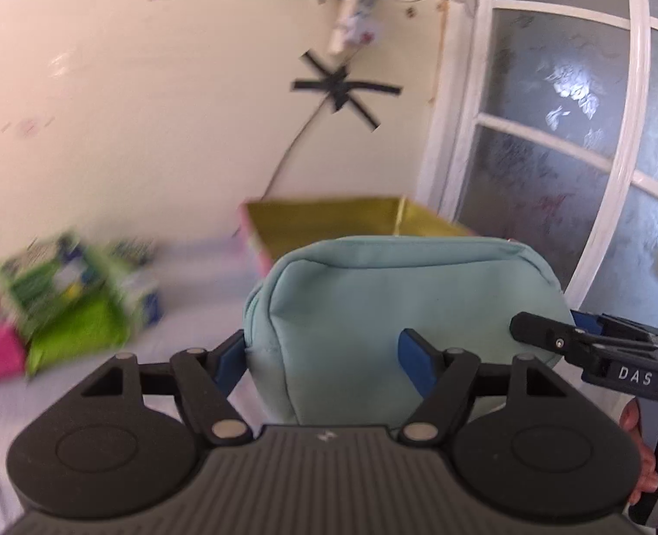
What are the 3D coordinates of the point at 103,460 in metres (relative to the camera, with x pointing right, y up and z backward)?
(-0.044, -0.038, -0.043)

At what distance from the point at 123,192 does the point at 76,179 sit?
0.265ft

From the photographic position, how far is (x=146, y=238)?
445mm

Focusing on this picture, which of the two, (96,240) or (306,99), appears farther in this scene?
(306,99)

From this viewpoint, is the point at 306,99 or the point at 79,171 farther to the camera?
the point at 306,99

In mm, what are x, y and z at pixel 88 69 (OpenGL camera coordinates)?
(-319, 261, -277)

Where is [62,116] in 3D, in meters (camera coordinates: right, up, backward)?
(-0.360, 0.202, -0.288)

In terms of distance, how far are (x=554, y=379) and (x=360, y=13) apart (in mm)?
533

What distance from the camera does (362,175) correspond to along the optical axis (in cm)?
60.3

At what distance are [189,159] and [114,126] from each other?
128mm

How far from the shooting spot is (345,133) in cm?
53.9

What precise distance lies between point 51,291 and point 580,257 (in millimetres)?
706

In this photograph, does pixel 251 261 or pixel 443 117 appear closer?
pixel 251 261

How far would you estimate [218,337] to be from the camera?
0.947 feet

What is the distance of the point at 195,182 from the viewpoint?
1.472 feet

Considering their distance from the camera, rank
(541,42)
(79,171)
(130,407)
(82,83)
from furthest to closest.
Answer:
1. (541,42)
2. (79,171)
3. (82,83)
4. (130,407)

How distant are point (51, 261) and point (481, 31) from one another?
81.8 cm

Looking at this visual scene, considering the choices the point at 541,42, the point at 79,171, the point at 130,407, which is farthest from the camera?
the point at 541,42

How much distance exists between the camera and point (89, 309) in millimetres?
252

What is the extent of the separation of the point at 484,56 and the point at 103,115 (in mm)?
689

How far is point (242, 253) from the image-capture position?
0.441m

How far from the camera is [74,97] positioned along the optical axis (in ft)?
0.937

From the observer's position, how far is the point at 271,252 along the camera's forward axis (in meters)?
0.456
